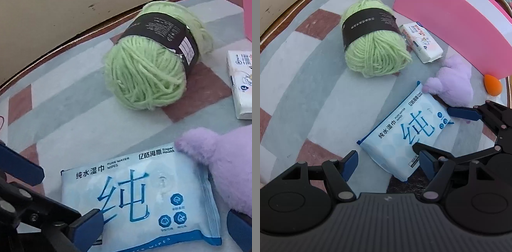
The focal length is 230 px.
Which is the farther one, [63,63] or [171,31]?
[63,63]

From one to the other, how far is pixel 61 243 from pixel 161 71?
0.456ft

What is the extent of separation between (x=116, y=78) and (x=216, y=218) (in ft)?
0.442

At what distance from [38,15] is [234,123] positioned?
33.6cm

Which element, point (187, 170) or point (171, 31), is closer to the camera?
point (187, 170)

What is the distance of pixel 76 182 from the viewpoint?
180 millimetres

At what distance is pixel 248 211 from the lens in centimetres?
11.4

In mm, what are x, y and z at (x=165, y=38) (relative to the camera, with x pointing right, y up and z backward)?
(30, 72, -178)

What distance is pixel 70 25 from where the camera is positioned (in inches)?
14.53

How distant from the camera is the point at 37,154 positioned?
24.0 centimetres

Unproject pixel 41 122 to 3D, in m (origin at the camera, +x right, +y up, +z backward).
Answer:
(-0.103, 0.006, -0.269)

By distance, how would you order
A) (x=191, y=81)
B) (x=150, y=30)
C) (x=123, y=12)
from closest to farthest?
(x=150, y=30) < (x=191, y=81) < (x=123, y=12)

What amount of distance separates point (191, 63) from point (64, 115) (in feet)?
0.489

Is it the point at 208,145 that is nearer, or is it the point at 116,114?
the point at 208,145

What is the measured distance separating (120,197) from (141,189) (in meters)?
0.016

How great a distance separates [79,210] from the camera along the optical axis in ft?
0.537

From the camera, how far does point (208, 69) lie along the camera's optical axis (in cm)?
23.2

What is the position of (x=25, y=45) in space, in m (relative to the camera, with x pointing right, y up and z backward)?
(-0.176, 0.141, -0.359)

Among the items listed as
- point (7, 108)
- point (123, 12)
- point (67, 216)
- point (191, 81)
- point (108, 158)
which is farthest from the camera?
point (123, 12)

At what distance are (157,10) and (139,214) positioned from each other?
0.585 feet

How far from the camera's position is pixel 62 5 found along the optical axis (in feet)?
1.112

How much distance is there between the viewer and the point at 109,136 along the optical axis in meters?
0.220

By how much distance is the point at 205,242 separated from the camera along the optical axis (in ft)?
0.444
